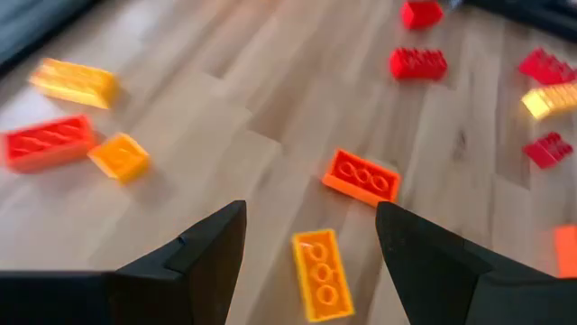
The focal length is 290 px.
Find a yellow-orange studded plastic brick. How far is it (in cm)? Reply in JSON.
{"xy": [325, 292], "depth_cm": 22.1}
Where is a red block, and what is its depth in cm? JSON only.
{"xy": [547, 150], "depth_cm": 31.8}
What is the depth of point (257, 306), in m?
0.229
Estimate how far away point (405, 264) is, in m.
0.087
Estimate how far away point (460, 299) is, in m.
0.065
